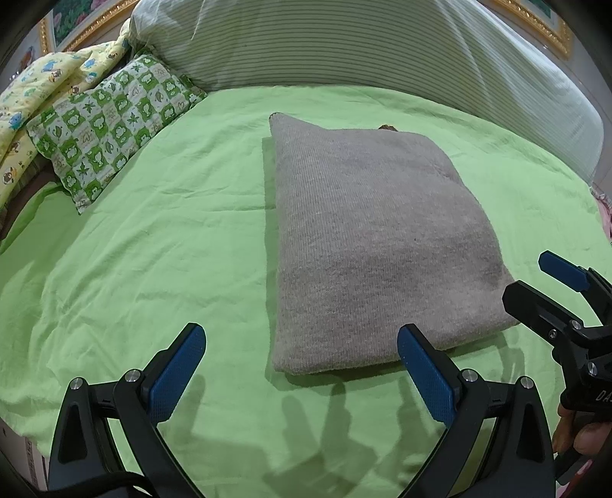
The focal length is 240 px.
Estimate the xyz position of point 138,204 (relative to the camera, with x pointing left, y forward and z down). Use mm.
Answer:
(229, 265, -75)

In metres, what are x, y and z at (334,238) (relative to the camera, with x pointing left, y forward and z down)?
(-0.021, 0.161, -0.014)

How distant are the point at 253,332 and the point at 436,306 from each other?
14.5cm

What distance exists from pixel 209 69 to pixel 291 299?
0.492 m

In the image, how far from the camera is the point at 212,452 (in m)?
0.131

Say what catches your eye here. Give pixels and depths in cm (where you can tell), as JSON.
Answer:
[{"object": "green bedsheet", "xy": [152, 245], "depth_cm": 23.1}, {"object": "large striped bolster", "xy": [382, 50]}, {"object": "green checked pillow", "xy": [111, 118]}, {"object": "yellow printed quilt", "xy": [34, 88]}, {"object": "grey knitted garment", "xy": [375, 238], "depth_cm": 16.2}]

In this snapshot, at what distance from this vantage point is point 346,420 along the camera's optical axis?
0.491 ft

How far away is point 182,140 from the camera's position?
0.324 meters

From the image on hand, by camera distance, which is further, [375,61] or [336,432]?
[375,61]

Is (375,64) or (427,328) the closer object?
(427,328)

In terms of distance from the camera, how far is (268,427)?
146 mm

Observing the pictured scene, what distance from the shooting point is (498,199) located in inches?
11.10

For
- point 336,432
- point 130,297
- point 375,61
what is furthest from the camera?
point 375,61

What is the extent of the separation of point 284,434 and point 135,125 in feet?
1.665

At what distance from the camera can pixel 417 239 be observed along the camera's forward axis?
0.539 feet

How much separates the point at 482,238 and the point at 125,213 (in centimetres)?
42.0

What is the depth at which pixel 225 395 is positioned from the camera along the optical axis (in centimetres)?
15.8

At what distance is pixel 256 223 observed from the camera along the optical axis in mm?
244
